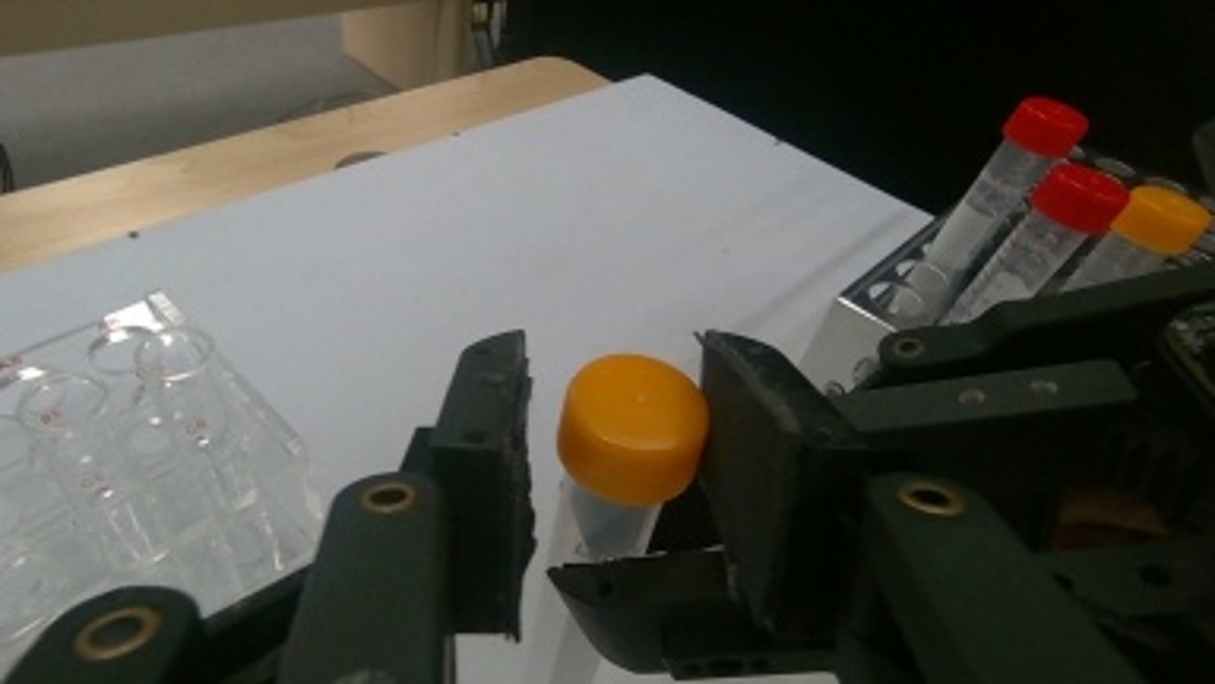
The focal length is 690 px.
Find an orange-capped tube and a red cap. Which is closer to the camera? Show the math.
Orange-capped tube: pixel (634, 403), depth ~ 9.5 cm
Red cap: pixel (1045, 128), depth ~ 21.8 cm
Comparison: 9.5 < 21.8
Answer: orange-capped tube
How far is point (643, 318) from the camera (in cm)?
33.5
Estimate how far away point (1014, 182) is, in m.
0.233
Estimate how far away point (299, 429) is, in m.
0.263
